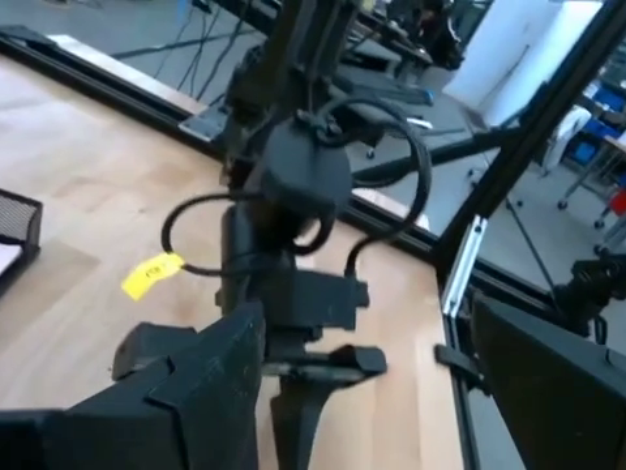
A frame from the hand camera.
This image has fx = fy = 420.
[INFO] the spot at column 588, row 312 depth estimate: 25 inches
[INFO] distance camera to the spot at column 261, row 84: 22 inches
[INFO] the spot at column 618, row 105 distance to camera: 181 inches
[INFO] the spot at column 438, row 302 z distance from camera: 23 inches
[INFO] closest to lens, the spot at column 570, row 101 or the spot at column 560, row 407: the spot at column 560, row 407
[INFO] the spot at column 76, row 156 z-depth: 19 inches
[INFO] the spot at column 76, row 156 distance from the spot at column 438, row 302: 19 inches
